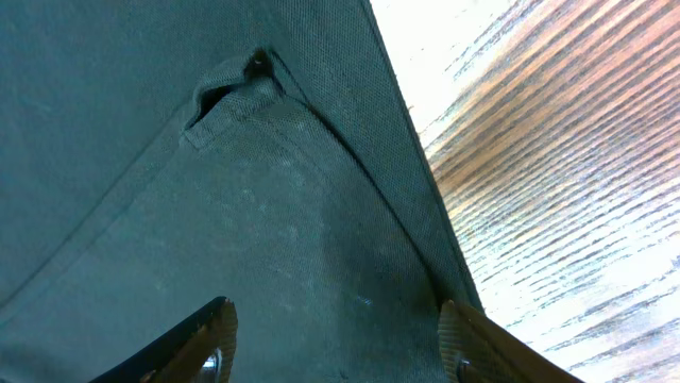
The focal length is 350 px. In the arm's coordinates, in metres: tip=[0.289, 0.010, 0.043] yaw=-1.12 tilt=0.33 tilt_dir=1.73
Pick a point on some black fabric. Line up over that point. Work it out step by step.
Black fabric: pixel (241, 189)
Where the gripper would land: (377, 235)
Offset right in the image ≈ -0.064 m
Offset up in the image ≈ 0.012 m
Image right, in the arm's axes = (cos(yaw), sin(yaw)) = (cos(-1.12), sin(-1.12)) = (0.436, -0.900)
Image up, in the arm's axes = (-sin(yaw), cos(yaw)) = (0.900, 0.436)
Move = offset right × image right + offset up × image up = -0.064 × (0.436, -0.900) + 0.012 × (0.900, 0.436) = (-0.017, 0.063) m
Target = tip + move = (0.289, 0.010) + (-0.017, 0.063) = (0.272, 0.073) m
Length of the move = √((-0.017)² + 0.063²) = 0.065 m
Lined up to begin with (within 0.02 m)? 0.065 ≥ 0.02, so no
